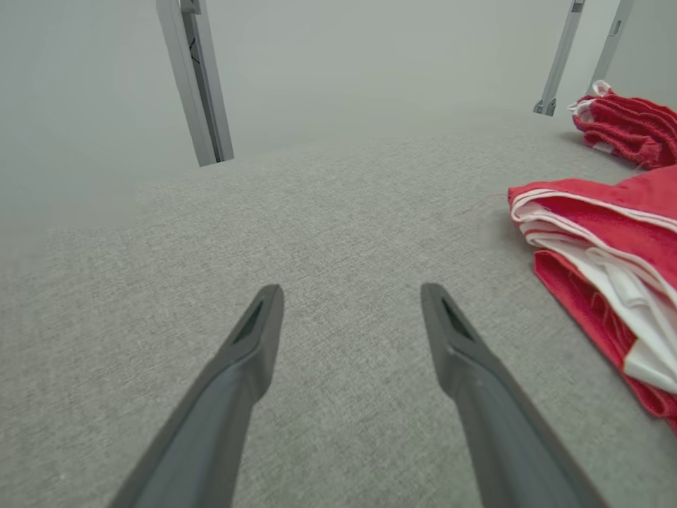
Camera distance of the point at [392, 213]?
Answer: 242 mm
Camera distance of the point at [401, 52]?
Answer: 670 mm
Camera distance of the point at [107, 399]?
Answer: 135 mm
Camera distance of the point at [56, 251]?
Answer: 214 mm
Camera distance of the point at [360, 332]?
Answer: 159 mm
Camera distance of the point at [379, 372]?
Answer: 144 mm
